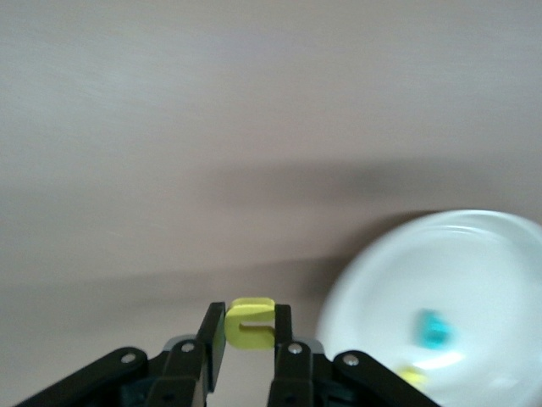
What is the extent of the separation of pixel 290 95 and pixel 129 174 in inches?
4.76

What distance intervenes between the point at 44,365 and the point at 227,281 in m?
0.154

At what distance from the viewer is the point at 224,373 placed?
26.2cm

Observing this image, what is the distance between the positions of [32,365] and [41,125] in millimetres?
180

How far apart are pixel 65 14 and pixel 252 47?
0.378ft

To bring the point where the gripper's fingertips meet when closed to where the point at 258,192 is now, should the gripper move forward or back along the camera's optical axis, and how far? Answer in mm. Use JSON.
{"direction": "forward", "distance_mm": 68}

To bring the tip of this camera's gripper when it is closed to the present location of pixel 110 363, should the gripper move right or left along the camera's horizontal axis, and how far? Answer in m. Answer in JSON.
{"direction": "left", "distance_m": 0.043}

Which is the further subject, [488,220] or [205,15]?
[488,220]

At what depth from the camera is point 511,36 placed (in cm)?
22.3

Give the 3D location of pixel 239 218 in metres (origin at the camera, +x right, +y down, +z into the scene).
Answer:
(-0.024, 0.010, 0.234)

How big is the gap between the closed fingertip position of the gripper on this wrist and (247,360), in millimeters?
117

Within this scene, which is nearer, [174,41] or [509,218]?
[174,41]

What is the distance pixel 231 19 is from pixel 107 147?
116 millimetres

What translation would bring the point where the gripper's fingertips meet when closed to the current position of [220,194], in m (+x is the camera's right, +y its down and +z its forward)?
(-0.026, -0.067, 0.066)

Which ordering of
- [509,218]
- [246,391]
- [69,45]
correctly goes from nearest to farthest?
[69,45] → [509,218] → [246,391]

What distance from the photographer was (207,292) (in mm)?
245

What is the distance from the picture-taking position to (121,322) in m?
0.245

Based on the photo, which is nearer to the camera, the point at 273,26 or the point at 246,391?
the point at 273,26

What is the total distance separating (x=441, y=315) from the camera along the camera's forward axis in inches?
10.29

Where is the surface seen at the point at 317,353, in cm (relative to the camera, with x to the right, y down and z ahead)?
(1.7, 5.7, 12.6)

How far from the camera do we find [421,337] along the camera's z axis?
26.4 cm

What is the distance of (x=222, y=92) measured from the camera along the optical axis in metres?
0.215

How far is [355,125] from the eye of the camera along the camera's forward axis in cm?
22.7

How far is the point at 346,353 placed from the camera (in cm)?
11.2

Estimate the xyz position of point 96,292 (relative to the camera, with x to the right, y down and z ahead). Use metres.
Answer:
(-0.129, 0.064, 0.238)

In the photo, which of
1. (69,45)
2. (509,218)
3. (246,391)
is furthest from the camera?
(246,391)

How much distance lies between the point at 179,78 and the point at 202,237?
0.356 ft
